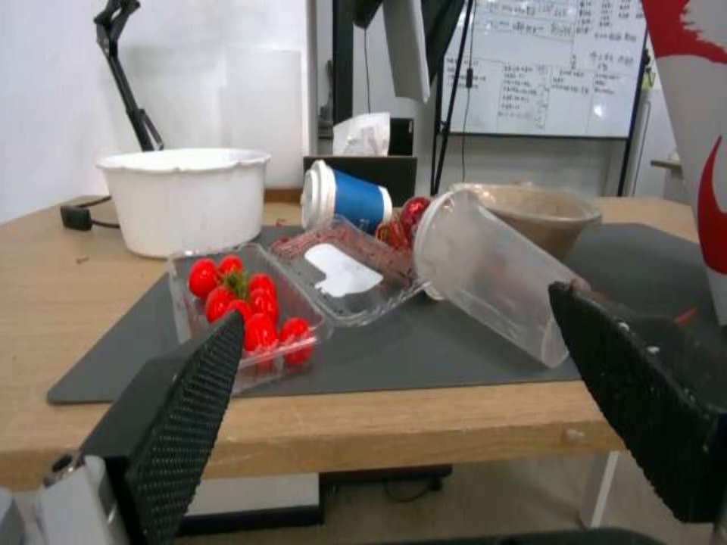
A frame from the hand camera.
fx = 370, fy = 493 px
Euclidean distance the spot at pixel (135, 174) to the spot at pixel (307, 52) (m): 0.46
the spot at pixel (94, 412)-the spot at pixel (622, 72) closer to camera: spot at pixel (94, 412)
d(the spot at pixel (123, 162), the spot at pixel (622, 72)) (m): 3.26
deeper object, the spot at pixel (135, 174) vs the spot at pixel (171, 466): spot at pixel (135, 174)
